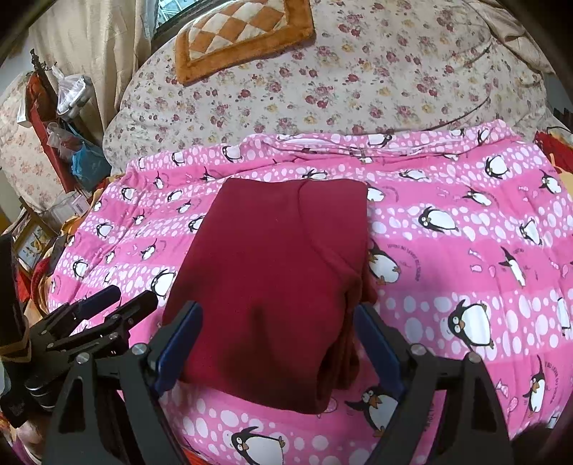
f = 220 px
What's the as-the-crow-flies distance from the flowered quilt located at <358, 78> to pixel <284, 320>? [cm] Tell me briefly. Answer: It comes to 50.0 centimetres.
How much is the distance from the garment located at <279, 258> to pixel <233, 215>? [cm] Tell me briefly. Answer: I'd say 9.1 centimetres.
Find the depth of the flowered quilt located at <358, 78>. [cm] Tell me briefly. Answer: Close to 35.8 centimetres.
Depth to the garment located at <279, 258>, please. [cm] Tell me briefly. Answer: The depth is 18.2 centimetres.
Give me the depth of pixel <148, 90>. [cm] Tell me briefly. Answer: I'd say 50.3 centimetres.
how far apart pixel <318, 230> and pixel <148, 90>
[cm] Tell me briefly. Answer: It's about 75.4 centimetres.
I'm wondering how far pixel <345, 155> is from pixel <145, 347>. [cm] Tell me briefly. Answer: About 43.8 centimetres, straight-line.
